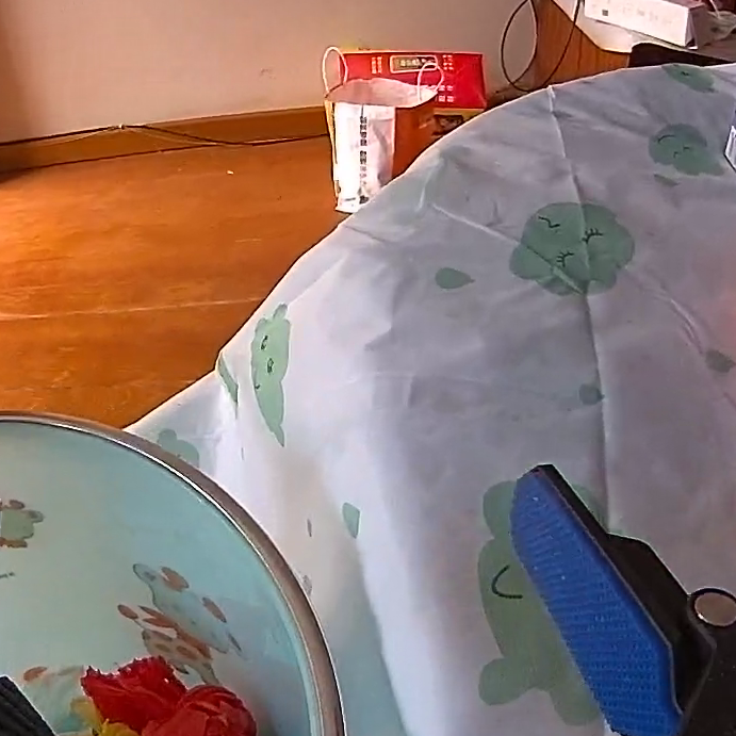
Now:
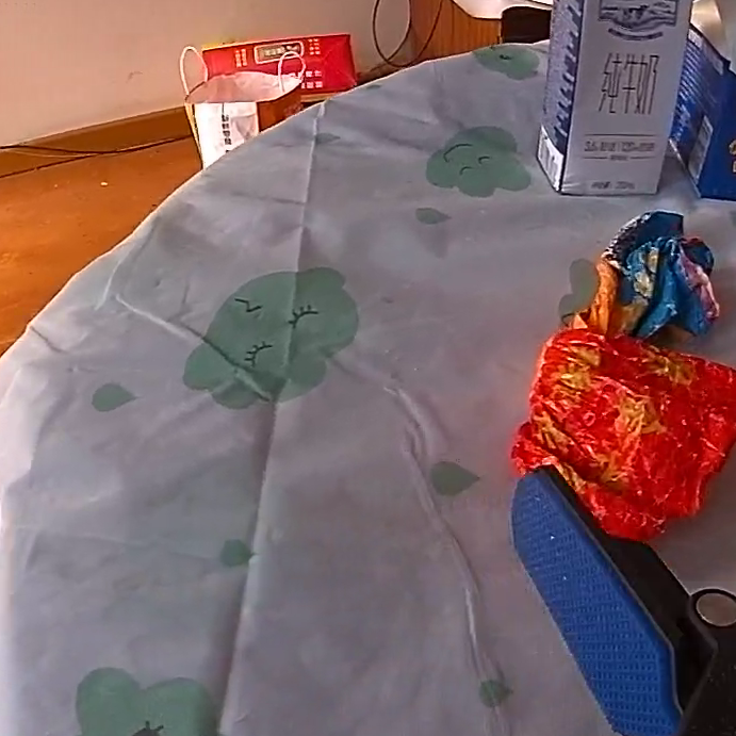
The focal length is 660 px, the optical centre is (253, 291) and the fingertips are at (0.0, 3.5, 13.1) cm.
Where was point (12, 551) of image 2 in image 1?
[389, 392]
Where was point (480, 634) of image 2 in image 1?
out of view
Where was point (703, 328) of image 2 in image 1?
out of view
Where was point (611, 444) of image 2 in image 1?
out of view
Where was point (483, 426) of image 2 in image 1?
[730, 330]
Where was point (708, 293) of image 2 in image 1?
out of view
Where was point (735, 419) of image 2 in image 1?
out of view
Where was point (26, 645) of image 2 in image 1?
[419, 469]
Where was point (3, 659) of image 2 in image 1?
[397, 483]
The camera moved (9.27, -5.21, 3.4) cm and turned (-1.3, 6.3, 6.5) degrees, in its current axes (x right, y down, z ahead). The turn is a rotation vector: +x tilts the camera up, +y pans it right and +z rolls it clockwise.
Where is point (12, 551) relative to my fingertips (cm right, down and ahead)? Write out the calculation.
Match in image 1: (389, 392)
Lens distortion: too large to triangulate
Estimated depth ≈ 17.2 cm
Right of the camera ≈ -7.0 cm
Down from the camera ≈ 7.6 cm
From the fingertips = (right, down, depth) − fingertips = (-7.0, 7.6, 17.2) − (0.0, 3.5, 13.1) = (-7.0, 4.1, 4.1) cm
Between the fingers? no
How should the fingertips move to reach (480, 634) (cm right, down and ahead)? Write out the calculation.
Match in image 1: out of view, so can't triangulate
Estimated depth ≈ 14.3 cm
Right of the camera ≈ 5.7 cm
Down from the camera ≈ 8.6 cm
From the fingertips = (right, down, depth) − fingertips = (5.7, 8.6, 14.3) − (0.0, 3.5, 13.1) = (5.7, 5.1, 1.2) cm
Between the fingers? no
